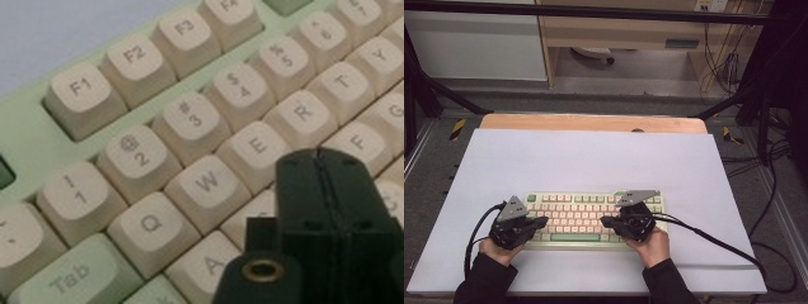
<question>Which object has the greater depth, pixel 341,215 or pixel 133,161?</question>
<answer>pixel 133,161</answer>
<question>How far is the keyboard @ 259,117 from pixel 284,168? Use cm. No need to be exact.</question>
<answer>7</answer>
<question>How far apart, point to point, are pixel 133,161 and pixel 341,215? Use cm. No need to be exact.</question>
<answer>7</answer>
